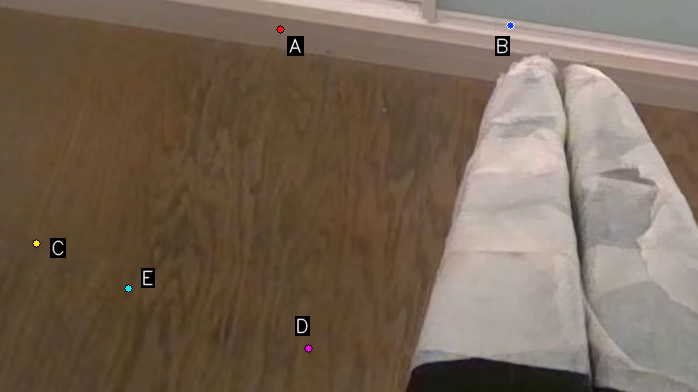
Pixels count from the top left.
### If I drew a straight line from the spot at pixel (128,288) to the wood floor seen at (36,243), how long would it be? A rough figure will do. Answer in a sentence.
The distance of the spot at pixel (128,288) from the wood floor seen at (36,243) is about 10 centimetres.

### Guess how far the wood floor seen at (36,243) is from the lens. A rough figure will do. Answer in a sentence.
From where the picture was taken, the wood floor seen at (36,243) is about 79 centimetres away.

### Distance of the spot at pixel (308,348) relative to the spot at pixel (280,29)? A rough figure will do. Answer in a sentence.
Measured point to point, the spot at pixel (280,29) and the spot at pixel (308,348) are 31 centimetres apart.

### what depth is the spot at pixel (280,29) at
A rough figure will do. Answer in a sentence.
In this image, the depth of the spot at pixel (280,29) is roughly 82 centimetres.

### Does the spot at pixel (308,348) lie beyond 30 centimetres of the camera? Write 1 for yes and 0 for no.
1

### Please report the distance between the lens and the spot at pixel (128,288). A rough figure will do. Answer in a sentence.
The z-distance from the camera to the spot at pixel (128,288) is 77 centimetres.

